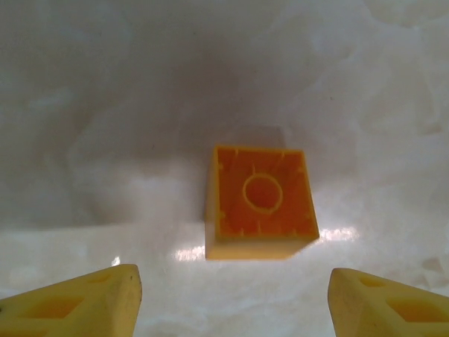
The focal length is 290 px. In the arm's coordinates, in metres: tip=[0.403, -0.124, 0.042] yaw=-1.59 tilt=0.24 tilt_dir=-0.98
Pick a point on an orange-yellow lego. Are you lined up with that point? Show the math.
Orange-yellow lego: pixel (260, 205)
Going straight down, the gripper lands at: (230, 263)
Gap right in the picture ≈ 0.010 m
Gap up in the picture ≈ 0.022 m
Picture right, in the arm's axes = (cos(yaw), sin(yaw)) = (cos(-1.59), sin(-1.59)) = (-0.019, -1.000)
Picture up, in the arm's axes = (-sin(yaw), cos(yaw)) = (1.000, -0.019)
Move = gap right × picture right + gap up × picture up = 0.010 × (-0.019, -1.000) + 0.022 × (1.000, -0.019) = (0.022, -0.010) m
Target = tip + move = (0.403, -0.124) + (0.022, -0.010) = (0.425, -0.134) m
Distance to move = √(0.022² + (-0.010)²) = 0.024 m
Lined up (within 0.02 m)? 0.024 ≥ 0.02, so no
